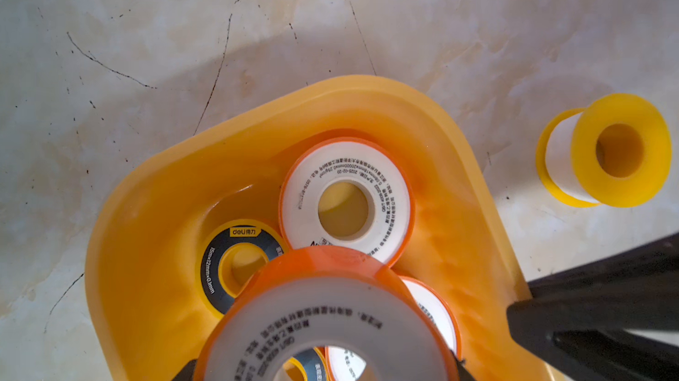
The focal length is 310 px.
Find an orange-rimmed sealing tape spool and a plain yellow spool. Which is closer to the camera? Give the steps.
Orange-rimmed sealing tape spool: at (322, 296), depth ≈ 7.8 cm
Plain yellow spool: at (621, 143), depth ≈ 16.7 cm
Comparison: 7.8 < 16.7
Closer to the camera: orange-rimmed sealing tape spool
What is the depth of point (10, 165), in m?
0.181
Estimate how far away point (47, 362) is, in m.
0.180
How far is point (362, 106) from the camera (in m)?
0.134
